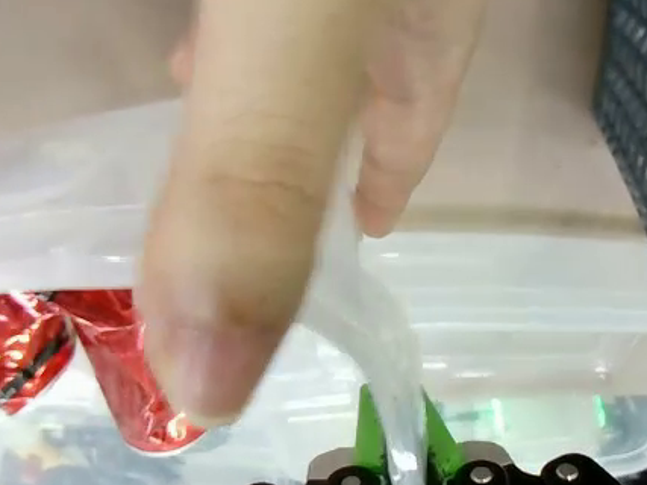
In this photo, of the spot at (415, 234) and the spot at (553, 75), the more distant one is the spot at (415, 234).
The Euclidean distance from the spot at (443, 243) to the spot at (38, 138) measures twenty-eight centimetres.
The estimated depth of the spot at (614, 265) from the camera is thirty-four centimetres.
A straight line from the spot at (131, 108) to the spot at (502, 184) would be twenty-three centimetres long.
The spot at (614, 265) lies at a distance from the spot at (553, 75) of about fourteen centimetres.
